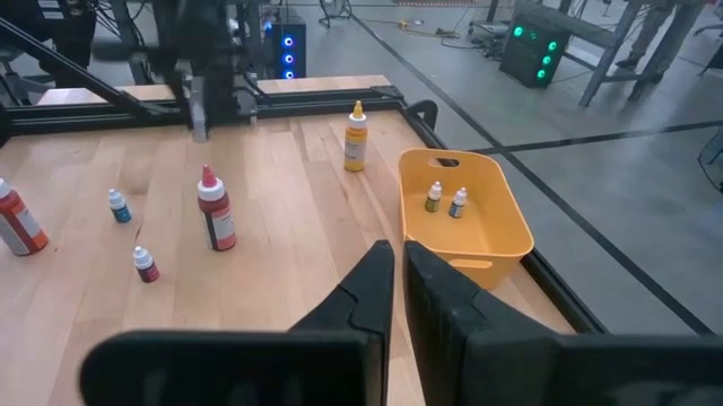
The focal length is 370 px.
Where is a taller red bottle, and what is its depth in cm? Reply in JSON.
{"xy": [215, 203], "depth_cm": 42.0}
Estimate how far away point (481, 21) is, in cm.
473.6
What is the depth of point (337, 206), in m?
0.550
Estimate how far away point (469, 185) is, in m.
0.559
